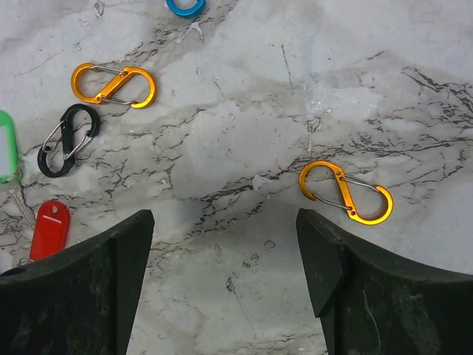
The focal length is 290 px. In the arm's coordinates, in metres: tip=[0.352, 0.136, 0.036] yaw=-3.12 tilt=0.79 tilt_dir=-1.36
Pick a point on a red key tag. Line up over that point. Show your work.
Red key tag: at (53, 220)
Going straight down, the gripper lands at: (231, 206)
Error right in the picture ≈ -0.116 m
Error up in the picture ≈ -0.012 m
Picture right, in the arm's axes = (cos(yaw), sin(yaw)) = (cos(-3.12), sin(-3.12)) = (-1.000, -0.022)
Picture up, in the arm's axes = (-sin(yaw), cos(yaw)) = (0.022, -1.000)
Move = error right · picture right + error up · picture up = -0.116 · (-1.000, -0.022) + (-0.012) · (0.022, -1.000) = (0.116, 0.015) m
Goal = tip + move = (0.352, 0.136) + (0.116, 0.015) = (0.468, 0.151) m
Distance to move = √(0.116² + 0.015²) = 0.117 m
Lined up before the move (within 0.02 m)? 0.117 ≥ 0.02, so no
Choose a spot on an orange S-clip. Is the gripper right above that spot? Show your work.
Orange S-clip: at (342, 179)
Going straight down, the gripper lands at: (231, 206)
Error right in the picture ≈ 0.060 m
Error up in the picture ≈ 0.018 m
Picture right, in the arm's axes = (cos(yaw), sin(yaw)) = (cos(-3.12), sin(-3.12)) = (-1.000, -0.022)
Picture up, in the arm's axes = (-sin(yaw), cos(yaw)) = (0.022, -1.000)
Move = error right · picture right + error up · picture up = 0.060 · (-1.000, -0.022) + 0.018 · (0.022, -1.000) = (-0.060, -0.019) m
Goal = tip + move = (0.352, 0.136) + (-0.060, -0.019) = (0.292, 0.117) m
Distance to move = √((-0.060)² + (-0.019)²) = 0.063 m
Lined up (within 0.02 m)? 0.063 ≥ 0.02, so no
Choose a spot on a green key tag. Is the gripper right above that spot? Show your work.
Green key tag: at (9, 151)
Going straight down, the gripper lands at: (231, 206)
Error right in the picture ≈ -0.141 m
Error up in the picture ≈ 0.032 m
Picture right, in the arm's axes = (cos(yaw), sin(yaw)) = (cos(-3.12), sin(-3.12)) = (-1.000, -0.022)
Picture up, in the arm's axes = (-sin(yaw), cos(yaw)) = (0.022, -1.000)
Move = error right · picture right + error up · picture up = -0.141 · (-1.000, -0.022) + 0.032 · (0.022, -1.000) = (0.142, -0.029) m
Goal = tip + move = (0.352, 0.136) + (0.142, -0.029) = (0.494, 0.107) m
Distance to move = √(0.142² + (-0.029)²) = 0.145 m
Lined up (within 0.02 m)? 0.145 ≥ 0.02, so no
